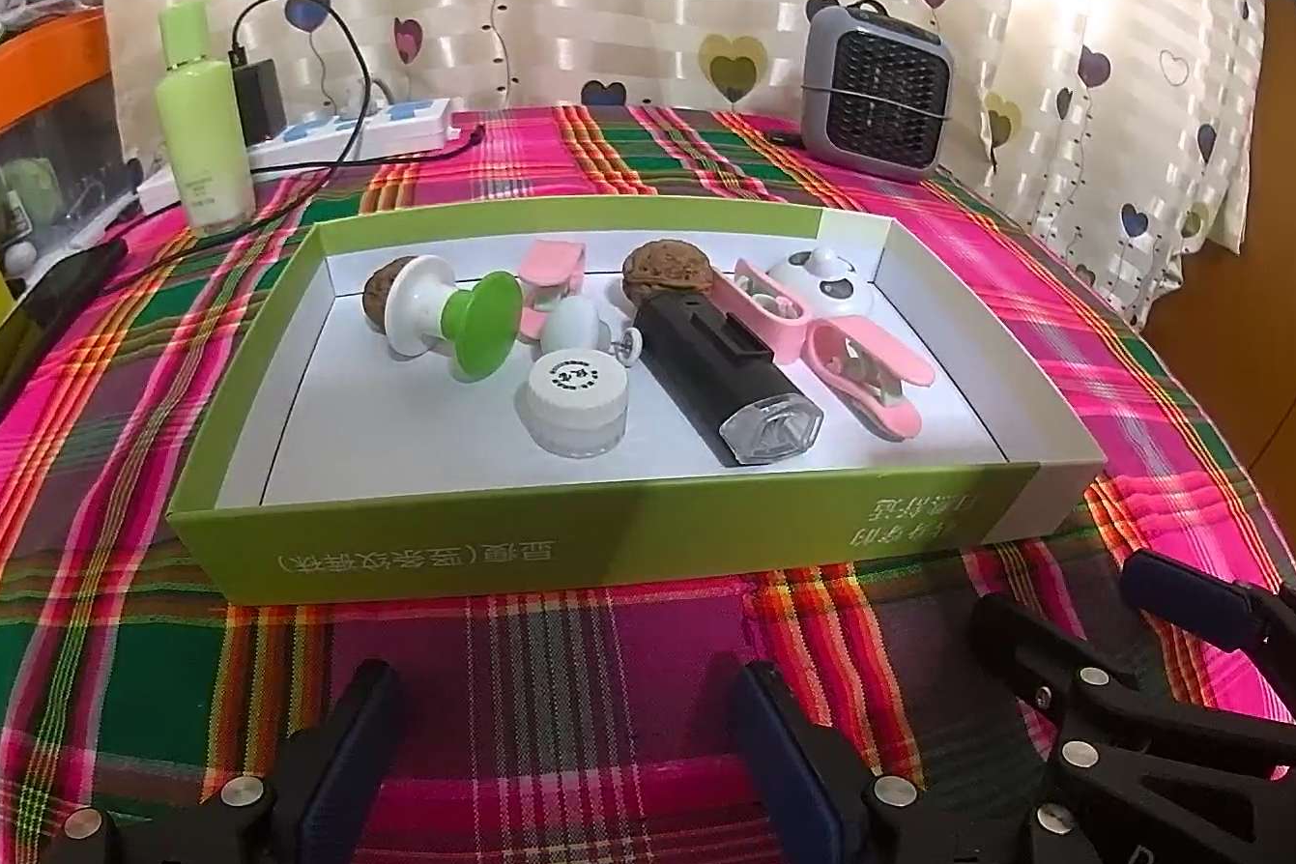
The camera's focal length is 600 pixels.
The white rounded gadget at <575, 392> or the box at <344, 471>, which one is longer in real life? the box
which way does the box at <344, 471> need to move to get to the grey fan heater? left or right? right
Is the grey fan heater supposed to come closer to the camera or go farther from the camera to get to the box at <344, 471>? closer
